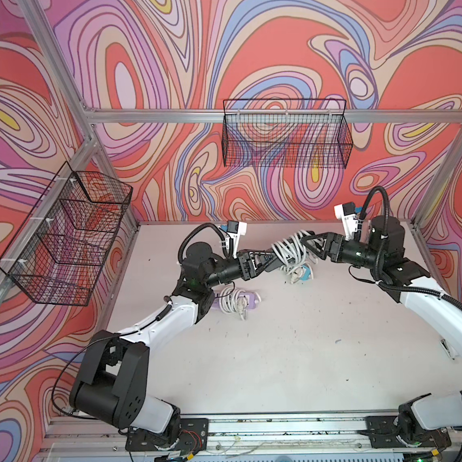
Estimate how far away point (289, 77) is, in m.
0.86
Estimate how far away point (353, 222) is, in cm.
70.4
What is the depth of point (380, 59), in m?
0.82
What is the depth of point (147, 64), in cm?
82.4
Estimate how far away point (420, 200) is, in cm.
119.2
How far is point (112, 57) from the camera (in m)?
0.80
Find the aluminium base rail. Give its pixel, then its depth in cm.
(305, 448), 73.8 cm
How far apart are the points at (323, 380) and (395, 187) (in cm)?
76.3
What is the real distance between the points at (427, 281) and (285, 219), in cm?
75.4
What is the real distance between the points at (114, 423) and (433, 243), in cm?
117.6
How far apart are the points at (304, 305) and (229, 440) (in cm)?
44.1
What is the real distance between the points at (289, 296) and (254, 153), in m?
0.51
